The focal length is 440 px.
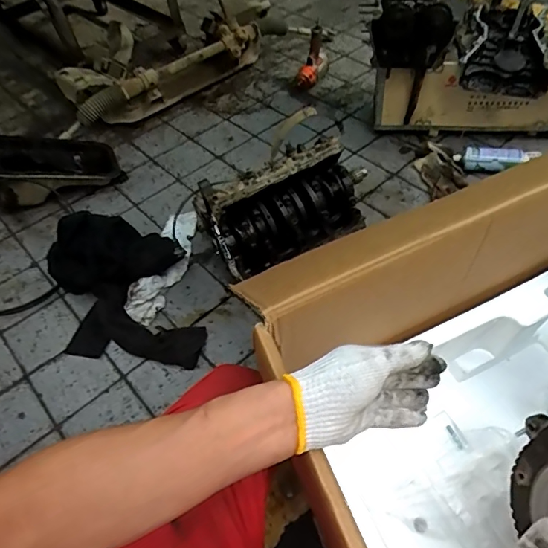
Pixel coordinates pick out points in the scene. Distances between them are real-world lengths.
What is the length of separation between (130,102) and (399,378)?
4.617 feet

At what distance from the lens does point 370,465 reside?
653mm

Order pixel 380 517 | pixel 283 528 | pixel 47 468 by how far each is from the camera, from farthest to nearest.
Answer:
pixel 283 528, pixel 380 517, pixel 47 468

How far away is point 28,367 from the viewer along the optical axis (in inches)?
39.82

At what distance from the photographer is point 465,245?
576 mm

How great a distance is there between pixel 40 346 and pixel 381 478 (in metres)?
0.815

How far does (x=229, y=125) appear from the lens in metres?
1.530

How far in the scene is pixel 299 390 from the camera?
0.379m

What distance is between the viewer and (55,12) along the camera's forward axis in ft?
4.602

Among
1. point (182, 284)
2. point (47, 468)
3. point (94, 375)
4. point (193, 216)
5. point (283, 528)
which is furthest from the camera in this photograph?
point (193, 216)

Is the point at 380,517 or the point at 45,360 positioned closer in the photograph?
the point at 380,517

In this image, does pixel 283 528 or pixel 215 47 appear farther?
pixel 215 47

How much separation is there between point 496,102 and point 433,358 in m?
1.132

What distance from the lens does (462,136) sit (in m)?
1.330

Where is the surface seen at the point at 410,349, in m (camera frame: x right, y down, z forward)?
(0.129, 0.071, 0.413)

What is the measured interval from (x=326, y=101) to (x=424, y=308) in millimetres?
1154

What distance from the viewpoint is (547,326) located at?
0.875m

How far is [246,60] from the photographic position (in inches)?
69.29

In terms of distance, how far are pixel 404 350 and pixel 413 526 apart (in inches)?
14.86

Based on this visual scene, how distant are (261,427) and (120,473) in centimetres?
11.6

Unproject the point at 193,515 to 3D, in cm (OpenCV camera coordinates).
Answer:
(-9.1, 27.5, 50.7)

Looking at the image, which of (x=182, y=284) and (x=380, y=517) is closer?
(x=380, y=517)

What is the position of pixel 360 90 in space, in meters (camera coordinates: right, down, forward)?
(0.316, -0.670, 1.607)
